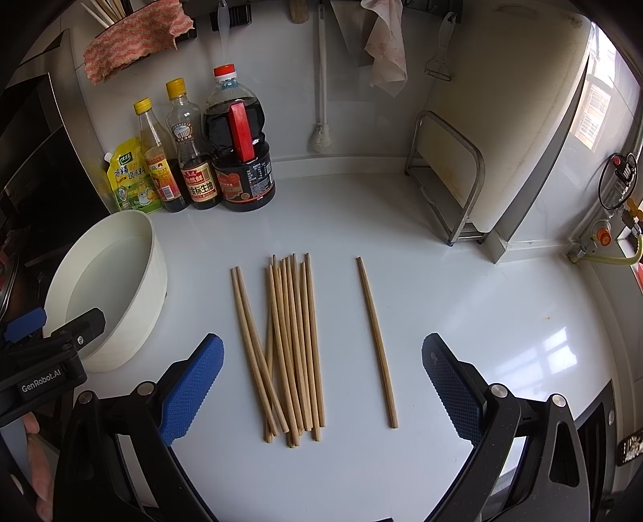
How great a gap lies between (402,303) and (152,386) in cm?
30.3

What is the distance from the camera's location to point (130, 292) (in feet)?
0.97

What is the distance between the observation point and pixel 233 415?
232mm

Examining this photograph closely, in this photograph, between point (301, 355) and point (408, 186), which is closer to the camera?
point (301, 355)

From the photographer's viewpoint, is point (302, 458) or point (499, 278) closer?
point (302, 458)

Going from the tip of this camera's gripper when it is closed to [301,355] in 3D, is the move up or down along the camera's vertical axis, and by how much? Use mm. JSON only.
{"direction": "down", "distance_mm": 58}

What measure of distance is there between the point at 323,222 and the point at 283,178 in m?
0.16

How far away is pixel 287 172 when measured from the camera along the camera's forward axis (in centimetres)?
47.3

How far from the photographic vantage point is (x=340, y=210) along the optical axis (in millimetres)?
422

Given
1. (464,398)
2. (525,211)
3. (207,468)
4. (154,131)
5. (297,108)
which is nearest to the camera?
(464,398)

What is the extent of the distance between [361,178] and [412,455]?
0.49 m

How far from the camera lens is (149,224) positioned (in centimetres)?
31.4

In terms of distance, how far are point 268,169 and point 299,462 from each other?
1.405 ft

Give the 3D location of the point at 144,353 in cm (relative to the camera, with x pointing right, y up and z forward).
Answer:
(-25.0, -11.2, 26.5)

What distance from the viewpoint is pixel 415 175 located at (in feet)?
1.49

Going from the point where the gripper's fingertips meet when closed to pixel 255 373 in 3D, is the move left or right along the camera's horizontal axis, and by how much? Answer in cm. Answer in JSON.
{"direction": "left", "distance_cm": 7.8}

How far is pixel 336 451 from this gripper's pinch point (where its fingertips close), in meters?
0.17

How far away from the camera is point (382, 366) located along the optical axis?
26.6 centimetres

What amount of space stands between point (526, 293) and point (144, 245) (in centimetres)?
67.3

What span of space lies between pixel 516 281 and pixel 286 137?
19.72 inches

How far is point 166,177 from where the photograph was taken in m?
0.36

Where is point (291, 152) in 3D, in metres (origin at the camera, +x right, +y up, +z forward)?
(-0.063, 0.243, 0.452)

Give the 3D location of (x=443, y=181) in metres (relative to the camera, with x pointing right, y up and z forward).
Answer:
(0.208, 0.160, 0.369)

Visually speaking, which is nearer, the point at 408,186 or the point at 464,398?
the point at 464,398

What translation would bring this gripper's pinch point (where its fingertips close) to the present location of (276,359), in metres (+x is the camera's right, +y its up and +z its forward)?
(-0.056, -0.065, 0.145)

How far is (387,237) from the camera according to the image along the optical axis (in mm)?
385

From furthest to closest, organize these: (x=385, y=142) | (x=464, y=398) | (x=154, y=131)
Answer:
1. (x=385, y=142)
2. (x=154, y=131)
3. (x=464, y=398)
